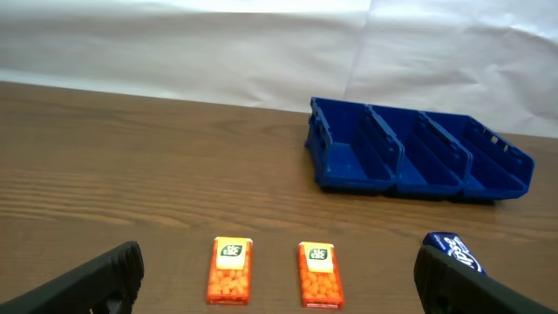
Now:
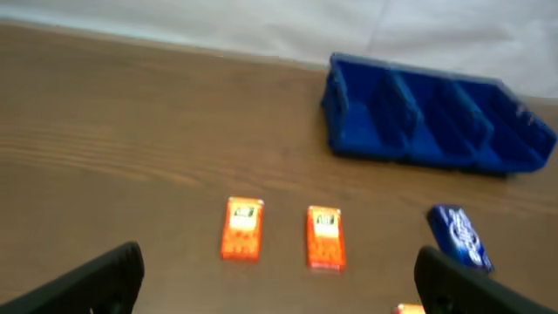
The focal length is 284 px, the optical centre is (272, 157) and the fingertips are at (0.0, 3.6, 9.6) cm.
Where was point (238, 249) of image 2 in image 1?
[226, 290]
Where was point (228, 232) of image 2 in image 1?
[215, 273]
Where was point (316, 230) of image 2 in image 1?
[309, 266]
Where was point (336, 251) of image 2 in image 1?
[333, 287]
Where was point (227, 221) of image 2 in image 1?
[213, 261]
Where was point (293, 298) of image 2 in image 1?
out of view
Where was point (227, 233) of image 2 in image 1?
[214, 274]
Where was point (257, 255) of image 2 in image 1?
[247, 296]
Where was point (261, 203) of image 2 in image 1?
[249, 241]
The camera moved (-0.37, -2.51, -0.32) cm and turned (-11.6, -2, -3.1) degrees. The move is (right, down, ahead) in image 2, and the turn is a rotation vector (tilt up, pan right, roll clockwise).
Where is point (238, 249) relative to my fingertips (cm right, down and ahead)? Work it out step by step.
Match in image 1: (226, 290)
Lens distortion: small
With the camera's turn undone = (226, 290) rotated by (11.6, 2, 3.1) degrees = (234, 223)
Disparity in y = 223 − 249 = -26 px
Pixels from centre = 223 − 157 = 66 px
Depth = (focal length × move down − pixels from centre × move ahead) ÷ disparity = (284 × (-2.51) − 66 × (-0.32)) ÷ (-26) = (-712.84 − (-21.12)) ÷ (-26) = -691.72 ÷ (-26) = 26.6 cm
Right of the camera = (x − centre x) × depth ÷ focal length = (238 − 272) × 26.6 ÷ 284 = -3.2 cm
Down from the camera = (y − centre y) × depth ÷ focal length = (249 − 157) × 26.6 ÷ 284 = 8.6 cm
Offset = (right, down, depth) − fingertips = (-3.2, 8.6, 26.6) − (0.0, 3.6, 9.6) = (-3.2, 5.0, 17.0) cm
Between the fingers? no
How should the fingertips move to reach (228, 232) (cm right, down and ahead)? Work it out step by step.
Match in image 1: (215, 273)
Lens distortion: small
With the camera's turn undone = (215, 273) rotated by (11.6, 2, 3.1) degrees = (224, 207)
Disparity in y = 207 − 232 = -25 px
Pixels from centre = 207 − 157 = 50 px
Depth = (focal length × move down − pixels from centre × move ahead) ÷ disparity = (284 × (-2.51) − 50 × (-0.32)) ÷ (-25) = (-712.84 − (-16)) ÷ (-25) = -696.84 ÷ (-25) = 27.9 cm
Right of the camera = (x − centre x) × depth ÷ focal length = (228 − 272) × 27.9 ÷ 284 = -4.3 cm
Down from the camera = (y − centre y) × depth ÷ focal length = (232 − 157) × 27.9 ÷ 284 = 7.4 cm
Offset = (right, down, depth) − fingertips = (-4.3, 7.4, 27.9) − (0.0, 3.6, 9.6) = (-4.3, 3.8, 18.3) cm
Between the fingers? no
